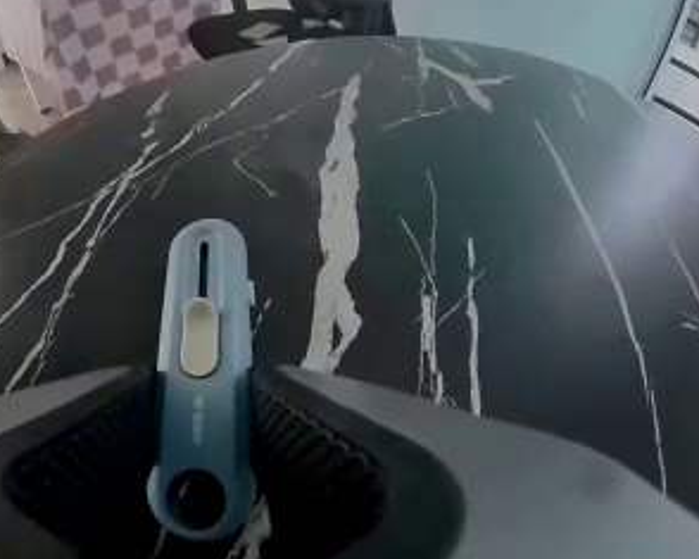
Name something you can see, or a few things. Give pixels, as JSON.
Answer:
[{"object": "blue utility knife", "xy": [200, 379]}]

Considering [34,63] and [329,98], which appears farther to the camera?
[34,63]

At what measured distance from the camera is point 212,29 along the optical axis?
919 millimetres

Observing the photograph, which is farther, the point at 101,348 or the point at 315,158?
the point at 315,158

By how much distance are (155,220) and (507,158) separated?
0.210 meters

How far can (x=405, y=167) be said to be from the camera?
0.202 metres

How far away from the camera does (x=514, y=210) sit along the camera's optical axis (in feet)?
0.651

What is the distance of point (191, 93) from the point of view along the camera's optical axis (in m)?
0.212

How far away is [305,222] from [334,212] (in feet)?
0.050

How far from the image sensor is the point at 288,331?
13.7 centimetres

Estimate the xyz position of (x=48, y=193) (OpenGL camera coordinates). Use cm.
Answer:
(-15.7, 4.0, -14.1)

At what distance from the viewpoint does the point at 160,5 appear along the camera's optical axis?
0.842 m

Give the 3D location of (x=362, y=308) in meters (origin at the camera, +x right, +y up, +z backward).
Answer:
(0.005, -0.011, -0.149)

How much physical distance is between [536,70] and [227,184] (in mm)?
330

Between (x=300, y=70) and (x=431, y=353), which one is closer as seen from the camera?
(x=431, y=353)

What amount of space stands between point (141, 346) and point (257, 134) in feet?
0.459

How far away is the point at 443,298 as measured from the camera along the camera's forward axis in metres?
0.159

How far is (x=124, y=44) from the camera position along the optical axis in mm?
829
